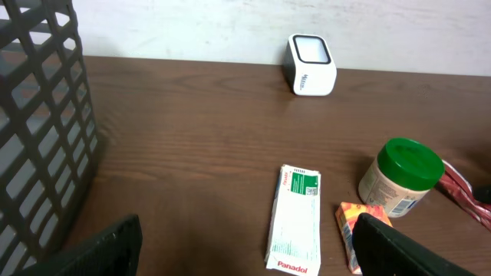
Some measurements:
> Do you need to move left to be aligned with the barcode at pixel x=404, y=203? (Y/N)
N
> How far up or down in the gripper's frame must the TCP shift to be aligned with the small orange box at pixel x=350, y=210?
Shift 0.129 metres down.
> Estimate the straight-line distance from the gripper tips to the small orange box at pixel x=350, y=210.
Estimated at 0.231 metres.
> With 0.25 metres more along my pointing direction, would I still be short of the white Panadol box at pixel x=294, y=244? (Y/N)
N
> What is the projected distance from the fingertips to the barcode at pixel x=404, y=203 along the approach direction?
0.156 metres.
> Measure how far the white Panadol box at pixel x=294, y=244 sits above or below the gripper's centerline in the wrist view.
Should be 0.138 metres down.
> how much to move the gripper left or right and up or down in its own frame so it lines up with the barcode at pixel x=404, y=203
Shift 0.185 metres right and 0.124 metres down.
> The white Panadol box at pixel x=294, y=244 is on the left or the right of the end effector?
Right, that's it.
